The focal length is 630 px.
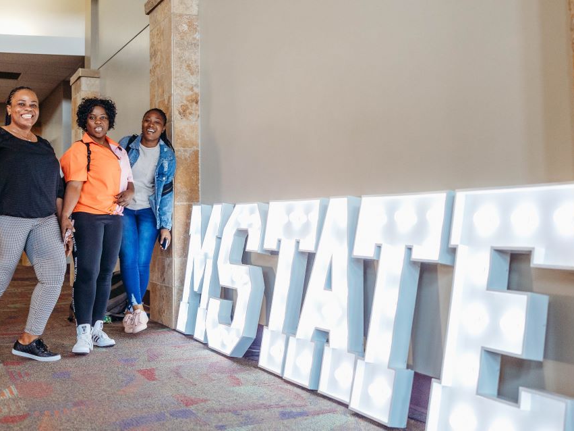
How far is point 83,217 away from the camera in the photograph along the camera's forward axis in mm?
3506

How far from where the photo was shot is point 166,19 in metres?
4.59

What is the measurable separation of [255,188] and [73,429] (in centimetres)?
192

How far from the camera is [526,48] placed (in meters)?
2.12

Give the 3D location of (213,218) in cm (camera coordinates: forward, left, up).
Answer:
(401, 47, -2)

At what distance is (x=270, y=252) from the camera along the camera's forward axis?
3.45m

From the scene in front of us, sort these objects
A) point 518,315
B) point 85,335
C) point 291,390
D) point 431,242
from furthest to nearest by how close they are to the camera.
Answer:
point 85,335, point 291,390, point 431,242, point 518,315

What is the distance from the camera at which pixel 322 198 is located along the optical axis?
3029 mm

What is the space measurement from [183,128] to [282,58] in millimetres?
1252

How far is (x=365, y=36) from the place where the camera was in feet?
9.36

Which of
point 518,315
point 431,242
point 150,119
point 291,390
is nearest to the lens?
point 518,315

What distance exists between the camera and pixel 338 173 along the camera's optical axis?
304 centimetres

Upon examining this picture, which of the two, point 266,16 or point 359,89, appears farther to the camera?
point 266,16

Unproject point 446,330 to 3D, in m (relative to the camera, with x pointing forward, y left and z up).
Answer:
(2.19, -0.55, -0.39)

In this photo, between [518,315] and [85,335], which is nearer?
[518,315]

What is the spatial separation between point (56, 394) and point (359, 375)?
1.32 metres

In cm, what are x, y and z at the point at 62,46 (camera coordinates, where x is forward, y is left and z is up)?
(863, 311, 233)

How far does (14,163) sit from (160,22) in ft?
6.49

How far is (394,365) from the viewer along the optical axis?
7.95ft

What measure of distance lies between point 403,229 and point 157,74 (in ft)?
9.65

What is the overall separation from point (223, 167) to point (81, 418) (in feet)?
7.10

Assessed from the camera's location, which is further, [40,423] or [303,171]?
[303,171]

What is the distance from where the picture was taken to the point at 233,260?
371cm
